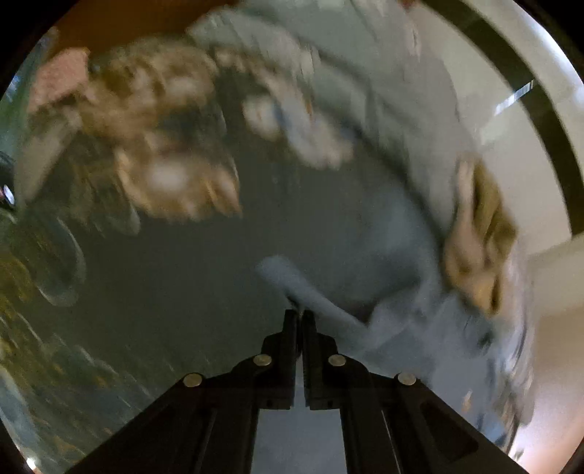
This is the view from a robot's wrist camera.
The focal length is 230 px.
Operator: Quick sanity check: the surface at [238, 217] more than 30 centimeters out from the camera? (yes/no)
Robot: no
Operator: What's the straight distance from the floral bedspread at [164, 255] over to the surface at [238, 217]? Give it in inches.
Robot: around 2.6 inches
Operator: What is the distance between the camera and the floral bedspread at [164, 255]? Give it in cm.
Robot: around 15.2 centimeters
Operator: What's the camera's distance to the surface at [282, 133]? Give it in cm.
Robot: around 21.5 centimeters
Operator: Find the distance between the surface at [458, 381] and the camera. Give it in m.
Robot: around 0.230 meters
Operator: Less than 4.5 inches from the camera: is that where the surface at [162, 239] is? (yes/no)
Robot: no
